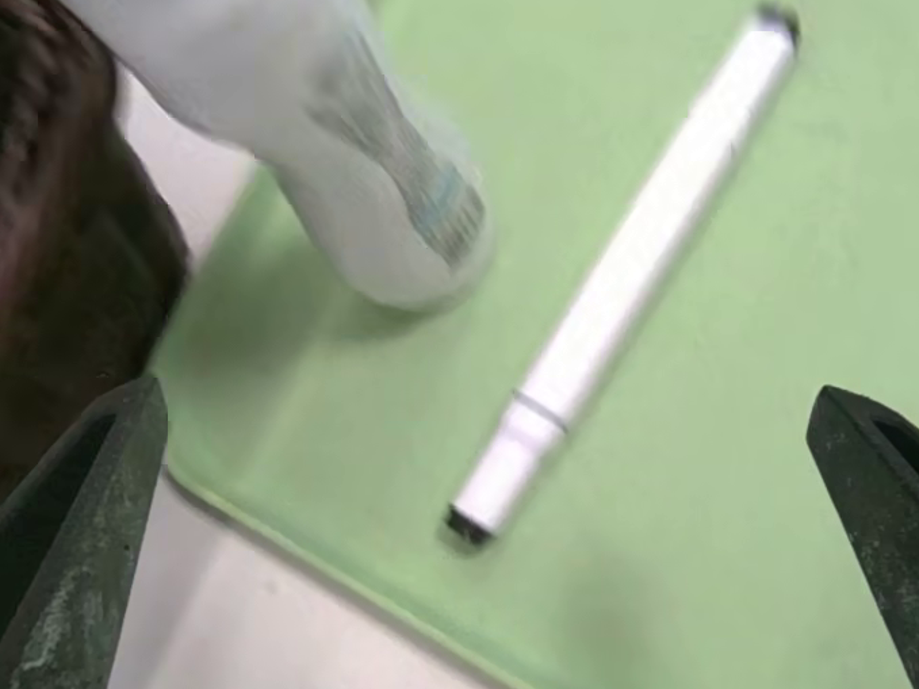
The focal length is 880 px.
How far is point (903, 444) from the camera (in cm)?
10.4
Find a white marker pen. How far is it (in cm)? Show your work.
Pixel: (611, 301)
Endpoints: (464, 537), (789, 12)
Apparent size = sqrt((789 - 464)^2 + (537 - 12)^2) = 617 px
Actual size ≈ 15.1 cm
Distance = focal length * actual size / apparent size = 880 * 15.1 / 617 = 21.5 cm
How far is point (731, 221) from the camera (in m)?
0.219
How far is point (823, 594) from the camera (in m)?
0.196
